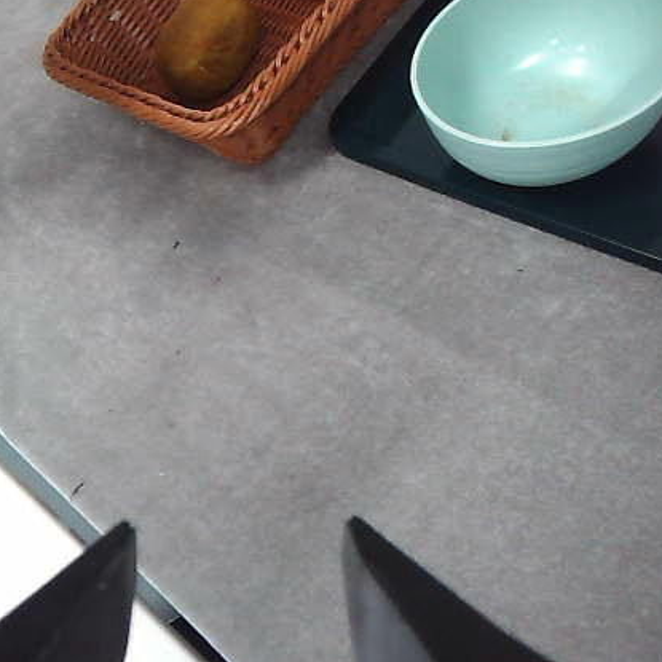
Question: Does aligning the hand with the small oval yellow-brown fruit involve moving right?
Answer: No

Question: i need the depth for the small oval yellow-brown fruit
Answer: About 435 mm

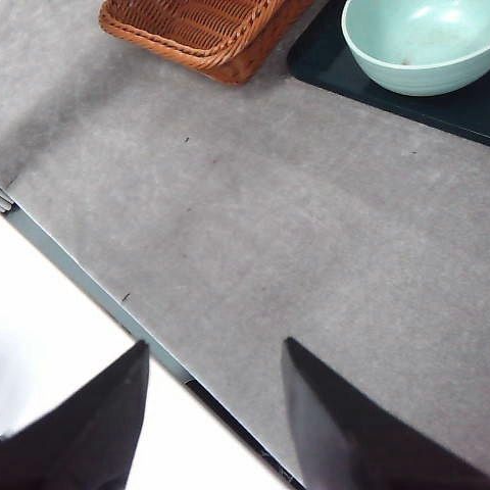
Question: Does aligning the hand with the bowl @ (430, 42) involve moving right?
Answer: Yes

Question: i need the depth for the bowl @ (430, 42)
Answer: About 365 mm

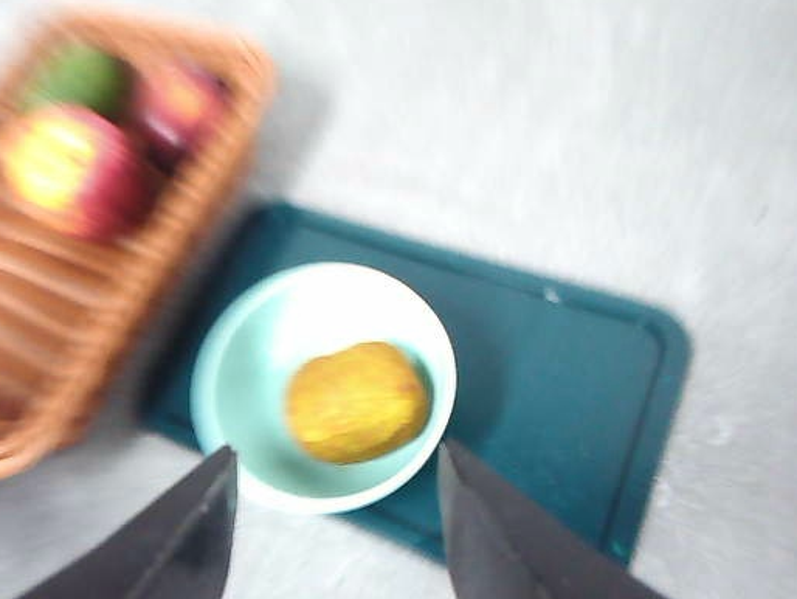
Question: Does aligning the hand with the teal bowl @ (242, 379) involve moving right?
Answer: No

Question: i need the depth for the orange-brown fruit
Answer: About 329 mm

